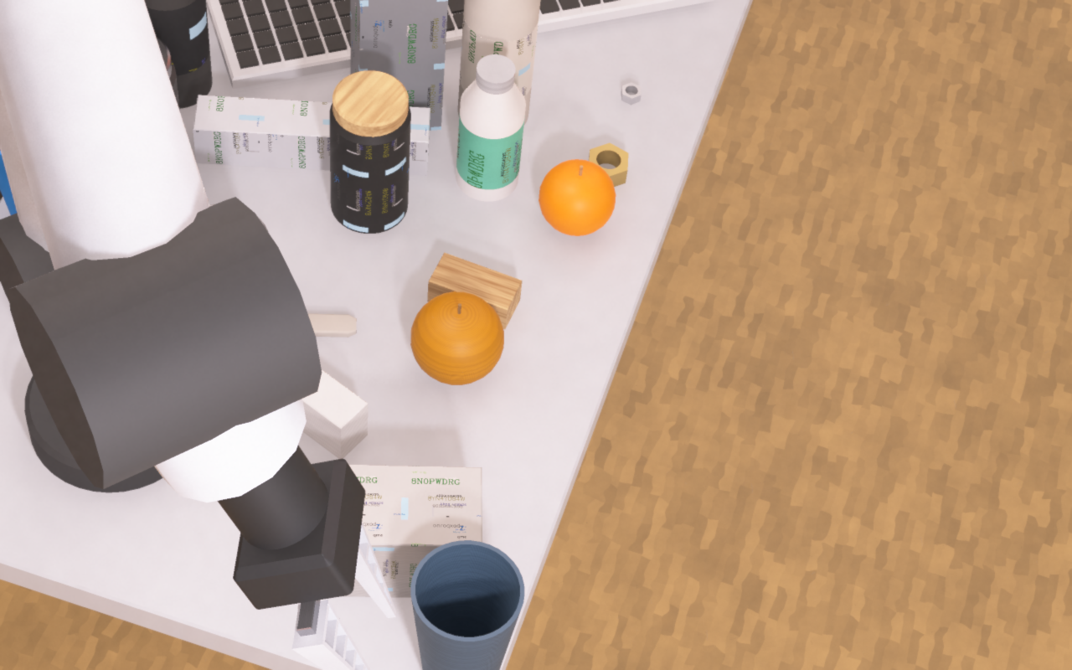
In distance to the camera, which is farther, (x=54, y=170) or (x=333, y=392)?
(x=333, y=392)

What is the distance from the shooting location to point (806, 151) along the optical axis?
2.768 m

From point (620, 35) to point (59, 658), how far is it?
0.976 meters

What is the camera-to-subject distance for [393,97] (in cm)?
155.1

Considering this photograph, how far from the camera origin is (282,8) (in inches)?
69.18

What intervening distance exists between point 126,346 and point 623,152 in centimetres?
88.7

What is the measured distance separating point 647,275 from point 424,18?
0.270 metres

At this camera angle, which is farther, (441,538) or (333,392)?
(333,392)

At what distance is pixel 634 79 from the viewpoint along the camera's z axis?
1761mm

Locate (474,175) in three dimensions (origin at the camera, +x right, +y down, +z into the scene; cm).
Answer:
(-4.9, -12.8, 164.8)

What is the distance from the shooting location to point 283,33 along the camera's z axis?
1.740 m

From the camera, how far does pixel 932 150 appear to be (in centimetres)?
278.6

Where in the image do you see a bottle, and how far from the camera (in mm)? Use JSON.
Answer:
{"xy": [491, 131], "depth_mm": 1602}

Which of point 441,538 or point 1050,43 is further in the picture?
point 1050,43

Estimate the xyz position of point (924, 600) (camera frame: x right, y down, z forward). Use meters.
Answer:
(0.450, 0.308, 2.377)

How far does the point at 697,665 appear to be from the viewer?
7.569 feet

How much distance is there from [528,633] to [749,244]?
0.643 meters

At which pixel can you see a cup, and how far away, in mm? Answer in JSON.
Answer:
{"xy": [466, 605], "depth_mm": 1406}

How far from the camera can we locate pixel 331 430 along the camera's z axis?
149.4 centimetres
